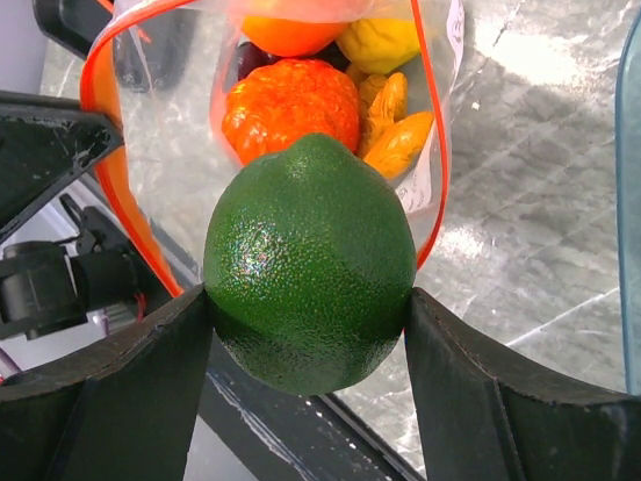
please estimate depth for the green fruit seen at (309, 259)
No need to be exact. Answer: 115 mm.
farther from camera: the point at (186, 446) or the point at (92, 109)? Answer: The point at (92, 109).
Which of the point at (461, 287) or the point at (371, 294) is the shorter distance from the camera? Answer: The point at (371, 294).
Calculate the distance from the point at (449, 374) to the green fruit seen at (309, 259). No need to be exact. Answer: 43 mm.
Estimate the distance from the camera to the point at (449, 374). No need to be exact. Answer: 93 mm.
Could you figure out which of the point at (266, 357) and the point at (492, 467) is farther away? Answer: The point at (266, 357).
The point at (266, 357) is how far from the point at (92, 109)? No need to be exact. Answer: 106 mm.
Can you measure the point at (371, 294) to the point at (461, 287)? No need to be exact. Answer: 213 mm.
